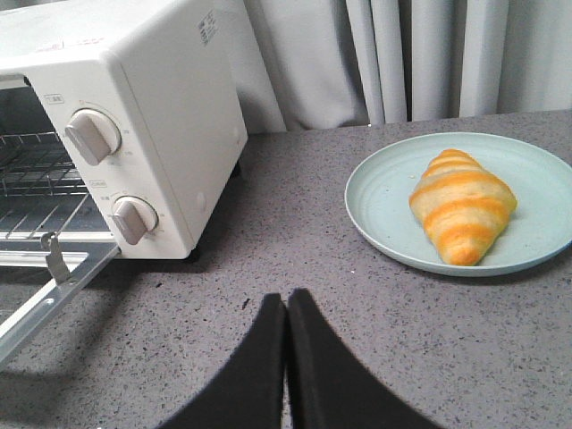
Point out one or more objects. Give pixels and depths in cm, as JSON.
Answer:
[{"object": "bread", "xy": [462, 205], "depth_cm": 34.8}, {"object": "plate", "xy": [385, 192], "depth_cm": 44.5}]

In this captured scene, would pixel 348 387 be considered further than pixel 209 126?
No

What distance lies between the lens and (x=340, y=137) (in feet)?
1.828

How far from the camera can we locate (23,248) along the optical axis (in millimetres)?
417

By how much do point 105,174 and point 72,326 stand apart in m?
0.140

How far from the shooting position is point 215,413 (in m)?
0.064

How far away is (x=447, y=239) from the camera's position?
342mm

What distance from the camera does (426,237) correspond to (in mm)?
380

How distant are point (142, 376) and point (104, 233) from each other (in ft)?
0.440

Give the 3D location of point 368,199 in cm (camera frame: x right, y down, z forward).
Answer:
(7.9, -0.5, 43.7)

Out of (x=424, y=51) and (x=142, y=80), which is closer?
(x=142, y=80)

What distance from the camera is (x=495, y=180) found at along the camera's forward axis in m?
0.356

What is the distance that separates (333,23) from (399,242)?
0.955 feet

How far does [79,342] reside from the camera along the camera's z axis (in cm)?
36.0

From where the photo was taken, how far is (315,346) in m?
0.084

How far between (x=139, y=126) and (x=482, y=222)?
26.6 cm

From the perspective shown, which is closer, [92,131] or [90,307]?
[92,131]

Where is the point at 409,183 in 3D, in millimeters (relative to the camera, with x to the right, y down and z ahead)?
(124, -22, 451)
